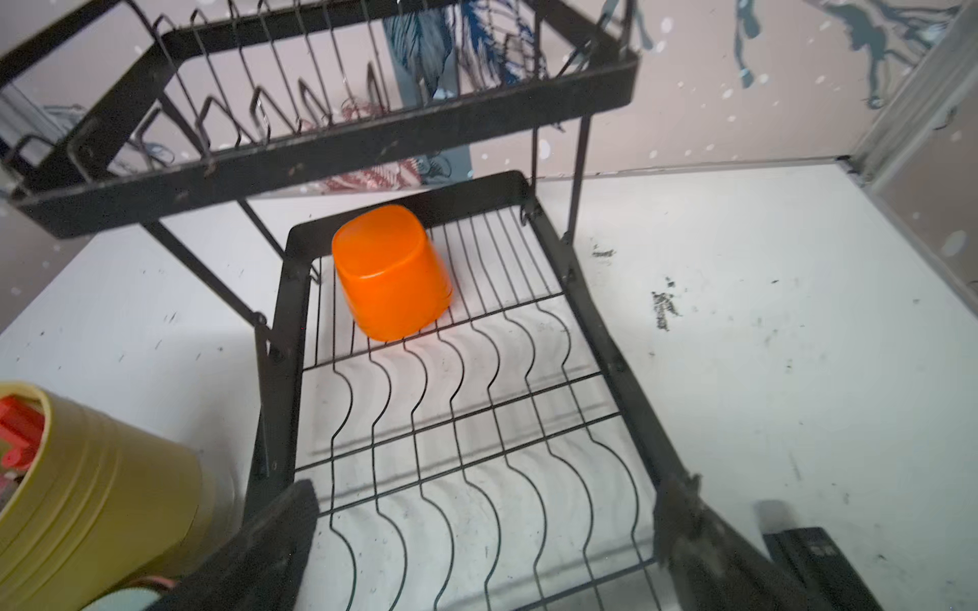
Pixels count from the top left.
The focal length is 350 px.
The orange bowl at x=390, y=276 is located 230 millimeters from the end effector's fingertips.
